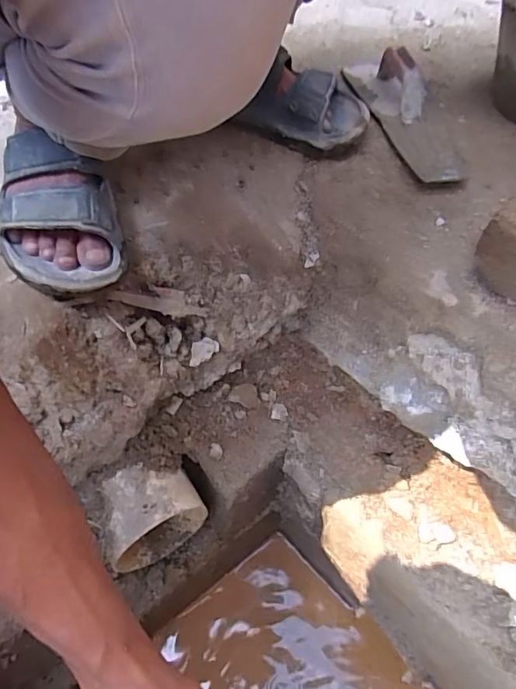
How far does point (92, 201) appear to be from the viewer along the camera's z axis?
17.72 inches

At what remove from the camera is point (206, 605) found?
79.2 centimetres

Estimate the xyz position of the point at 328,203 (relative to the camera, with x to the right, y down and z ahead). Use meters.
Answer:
(0.078, -0.156, 0.544)

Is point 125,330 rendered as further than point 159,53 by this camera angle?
Yes

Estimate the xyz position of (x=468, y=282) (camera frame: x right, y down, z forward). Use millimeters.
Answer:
(196, -58, 459)

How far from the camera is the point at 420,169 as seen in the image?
54.9 cm

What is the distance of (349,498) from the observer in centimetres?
51.2

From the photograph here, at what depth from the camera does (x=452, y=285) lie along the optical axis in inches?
18.00

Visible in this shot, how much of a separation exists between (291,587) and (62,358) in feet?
1.799

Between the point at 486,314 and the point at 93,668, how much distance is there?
0.404 m

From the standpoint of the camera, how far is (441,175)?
1.763 feet

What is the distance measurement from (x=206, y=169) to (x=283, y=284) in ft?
0.546

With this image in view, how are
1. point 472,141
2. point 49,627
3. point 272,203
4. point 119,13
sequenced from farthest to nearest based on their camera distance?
point 472,141 > point 272,203 > point 49,627 > point 119,13

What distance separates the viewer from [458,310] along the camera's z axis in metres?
0.443

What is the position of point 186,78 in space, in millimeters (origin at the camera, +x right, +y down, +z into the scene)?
(-29, -109, 202)

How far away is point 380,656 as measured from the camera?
26.28 inches

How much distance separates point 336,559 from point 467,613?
187 mm

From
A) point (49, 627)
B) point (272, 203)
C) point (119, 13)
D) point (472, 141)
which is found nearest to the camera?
point (119, 13)

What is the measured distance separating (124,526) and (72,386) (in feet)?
0.504

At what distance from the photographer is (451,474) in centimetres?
50.0

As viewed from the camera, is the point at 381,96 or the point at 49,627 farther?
the point at 381,96

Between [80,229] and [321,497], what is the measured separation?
37.2cm
